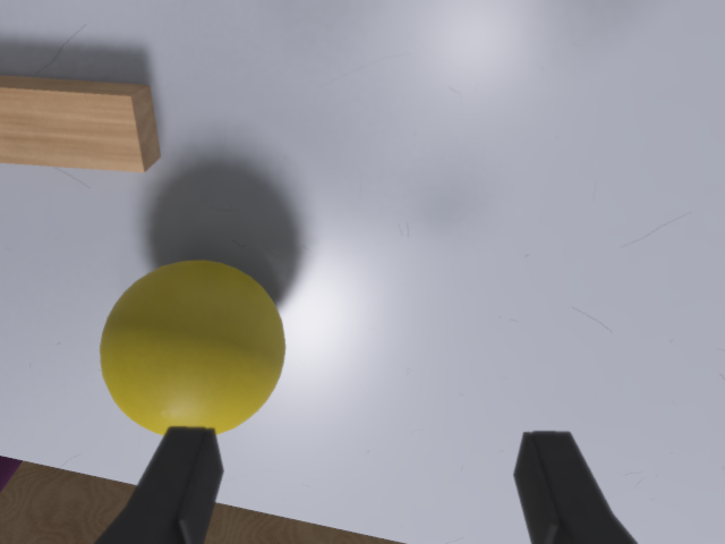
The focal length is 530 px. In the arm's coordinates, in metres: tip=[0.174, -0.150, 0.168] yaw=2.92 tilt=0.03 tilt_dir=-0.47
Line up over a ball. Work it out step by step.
Ball: pixel (193, 347)
Where the gripper would land: (377, 234)
Gap right in the image ≈ -0.059 m
Gap up in the image ≈ -0.011 m
Image right, in the arm's axes = (cos(yaw), sin(yaw)) = (cos(2.92), sin(2.92)) = (-0.976, 0.220)
Image up, in the arm's axes = (-sin(yaw), cos(yaw)) = (-0.220, -0.976)
Move = gap right × image right + gap up × image up = -0.059 × (-0.976, 0.220) + (-0.011) × (-0.220, -0.976) = (0.060, -0.002) m
Goal = tip + move = (0.174, -0.150) + (0.060, -0.002) = (0.234, -0.152) m
Distance to move = √(0.060² + (-0.002)²) = 0.060 m
Lined up before the move (within 0.02 m)? 0.060 ≥ 0.02, so no
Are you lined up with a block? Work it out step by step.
Block: pixel (77, 124)
Where the gripper would land: (377, 234)
Gap right in the image ≈ -0.100 m
Gap up in the image ≈ 0.048 m
Image right, in the arm's axes = (cos(yaw), sin(yaw)) = (cos(2.92), sin(2.92)) = (-0.976, 0.220)
Image up, in the arm's axes = (-sin(yaw), cos(yaw)) = (-0.220, -0.976)
Move = gap right × image right + gap up × image up = -0.100 × (-0.976, 0.220) + 0.048 × (-0.220, -0.976) = (0.087, -0.069) m
Goal = tip + move = (0.174, -0.150) + (0.087, -0.069) = (0.261, -0.219) m
Distance to move = √(0.087² + (-0.069)²) = 0.111 m
Lined up (within 0.02 m)? 0.111 ≥ 0.02, so no
